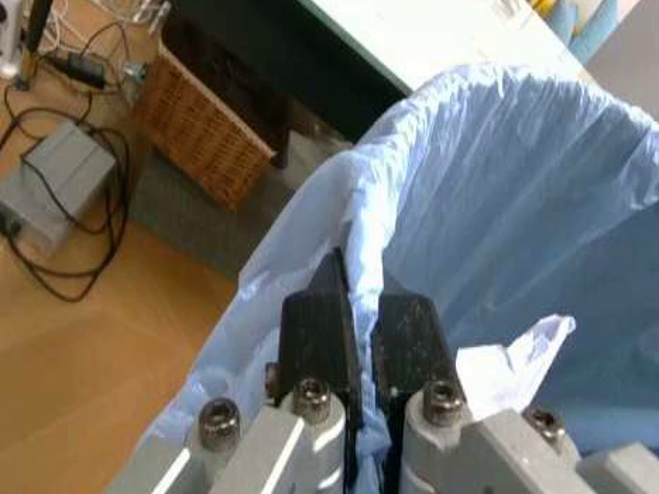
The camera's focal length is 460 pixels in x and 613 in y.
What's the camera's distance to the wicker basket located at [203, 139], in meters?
1.023m
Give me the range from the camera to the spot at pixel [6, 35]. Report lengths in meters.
0.995m
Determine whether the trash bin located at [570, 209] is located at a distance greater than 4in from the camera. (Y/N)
Y
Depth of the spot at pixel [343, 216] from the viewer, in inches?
5.1in
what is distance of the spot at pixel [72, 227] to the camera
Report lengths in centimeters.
96.1cm
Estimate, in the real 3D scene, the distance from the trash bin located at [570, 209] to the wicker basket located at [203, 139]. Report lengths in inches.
36.1in
